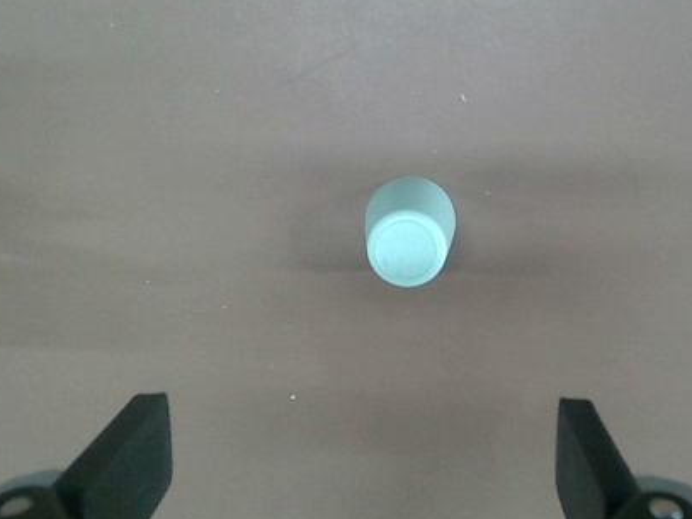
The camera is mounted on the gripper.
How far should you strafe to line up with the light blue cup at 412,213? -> Right: 1.2 centimetres.
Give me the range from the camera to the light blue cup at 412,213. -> 46.1 centimetres.
